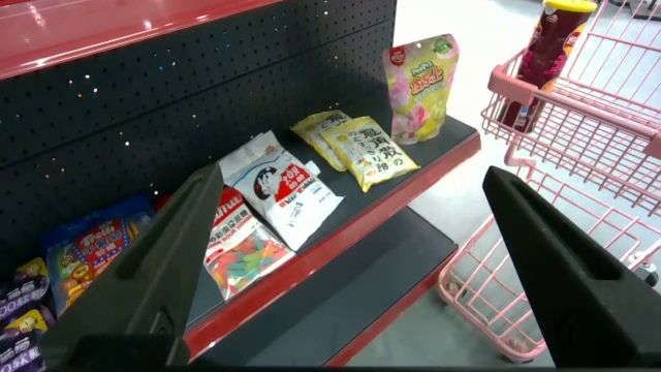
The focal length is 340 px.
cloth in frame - No
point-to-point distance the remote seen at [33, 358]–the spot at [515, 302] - No remote in view
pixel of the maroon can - [552, 41]
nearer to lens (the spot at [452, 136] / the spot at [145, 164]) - The spot at [145, 164]
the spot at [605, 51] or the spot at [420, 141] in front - The spot at [420, 141]
